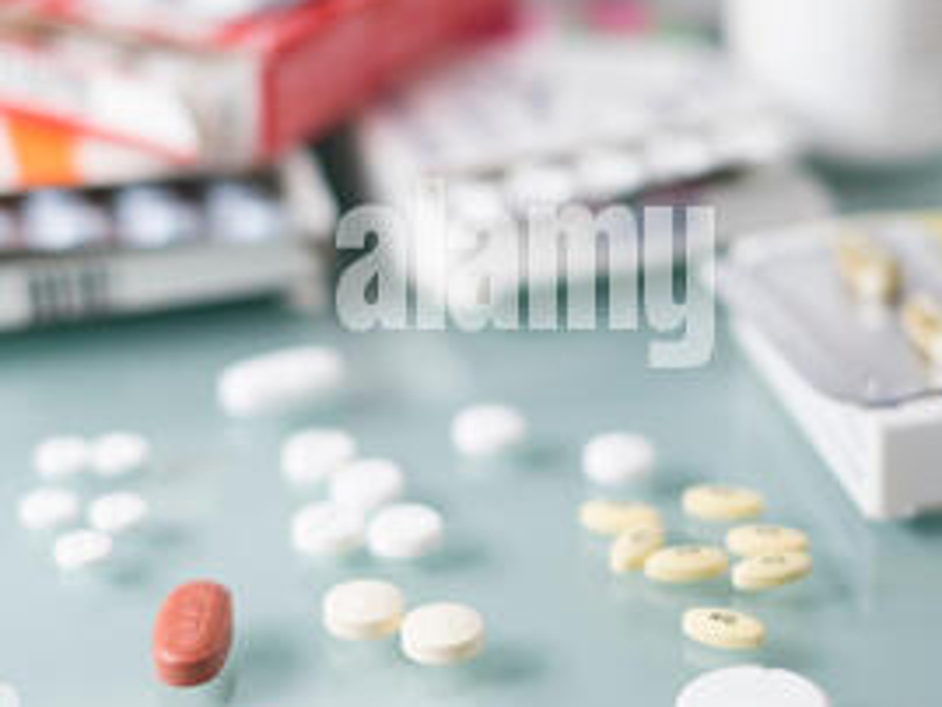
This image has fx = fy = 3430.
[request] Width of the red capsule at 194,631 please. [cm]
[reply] 1.1 cm
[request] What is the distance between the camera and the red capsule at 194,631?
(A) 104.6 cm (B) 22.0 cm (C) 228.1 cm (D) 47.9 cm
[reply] (D)
